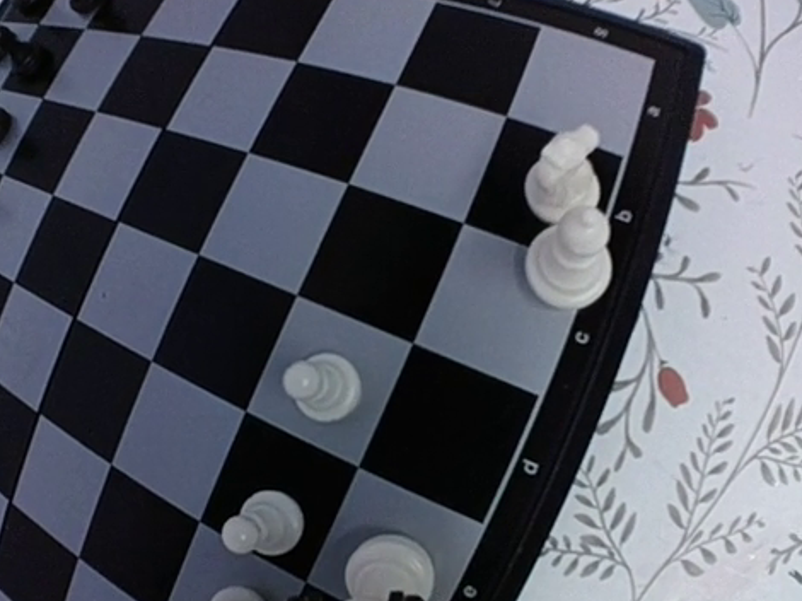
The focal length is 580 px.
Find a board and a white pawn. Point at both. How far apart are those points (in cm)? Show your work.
Board: at (265, 163), depth ≈ 15.3 cm
White pawn: at (569, 263), depth ≈ 12.1 cm
Difference across the image ≈ 7.7 cm
Depth difference = 15.3 − 12.1 = 3.2 cm
Total distance = √(difference across the image² + depth difference²) = √(7.7² + 3.2²) = 8.3 cm
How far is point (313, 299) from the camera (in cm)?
14.3
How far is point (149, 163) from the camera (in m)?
0.163
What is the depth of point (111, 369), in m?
0.154
